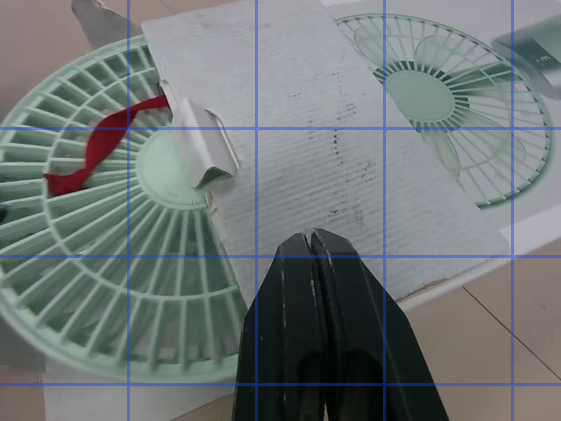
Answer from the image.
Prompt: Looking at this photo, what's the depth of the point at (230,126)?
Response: That's 4.8 inches.

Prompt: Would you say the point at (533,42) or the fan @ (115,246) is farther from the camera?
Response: The point at (533,42) is farther.

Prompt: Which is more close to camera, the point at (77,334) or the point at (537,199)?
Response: The point at (77,334).

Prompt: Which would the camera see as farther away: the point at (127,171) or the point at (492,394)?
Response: That would be the point at (492,394).

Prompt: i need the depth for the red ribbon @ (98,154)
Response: Estimated at 4.8 inches.

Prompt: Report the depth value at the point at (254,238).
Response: Looks like 4.1 inches.

